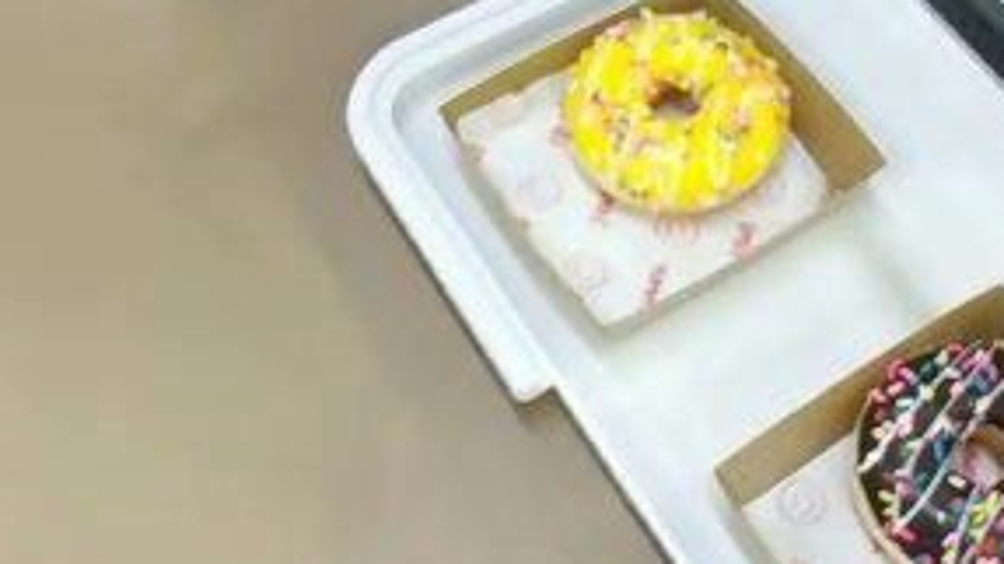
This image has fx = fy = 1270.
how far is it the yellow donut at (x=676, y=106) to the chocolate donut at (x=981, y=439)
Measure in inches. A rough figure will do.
~7 in

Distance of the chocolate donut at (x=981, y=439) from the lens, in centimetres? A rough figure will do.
~45 cm

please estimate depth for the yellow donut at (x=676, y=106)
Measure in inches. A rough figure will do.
~21 in

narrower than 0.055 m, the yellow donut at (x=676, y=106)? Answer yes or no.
No

